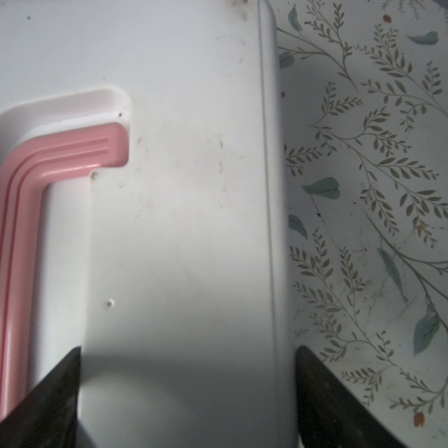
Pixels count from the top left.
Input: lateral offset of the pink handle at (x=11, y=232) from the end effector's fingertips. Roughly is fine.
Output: Left by 7 centimetres.
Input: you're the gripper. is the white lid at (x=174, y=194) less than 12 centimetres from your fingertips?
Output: Yes.
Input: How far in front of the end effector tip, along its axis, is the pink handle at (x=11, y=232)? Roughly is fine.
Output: Around 2 centimetres.
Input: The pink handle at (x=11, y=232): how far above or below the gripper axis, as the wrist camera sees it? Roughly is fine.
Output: Up by 4 centimetres.
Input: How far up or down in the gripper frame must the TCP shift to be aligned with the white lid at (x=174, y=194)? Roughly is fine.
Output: Up by 5 centimetres.
